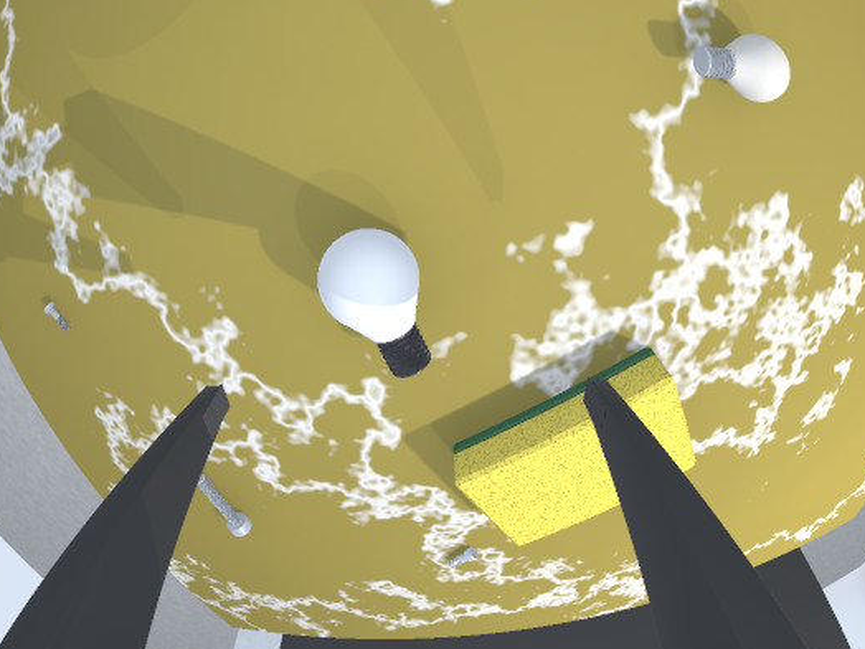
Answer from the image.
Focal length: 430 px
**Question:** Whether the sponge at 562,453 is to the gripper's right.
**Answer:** Yes

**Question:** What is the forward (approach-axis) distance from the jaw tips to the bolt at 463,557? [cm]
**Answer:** 5.1 cm

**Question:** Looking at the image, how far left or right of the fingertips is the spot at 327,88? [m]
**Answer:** 0.026 m to the left

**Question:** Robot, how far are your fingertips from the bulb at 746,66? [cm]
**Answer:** 16.2 cm

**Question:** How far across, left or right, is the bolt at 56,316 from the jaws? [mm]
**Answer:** 192 mm to the left

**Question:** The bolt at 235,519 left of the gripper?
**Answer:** Yes

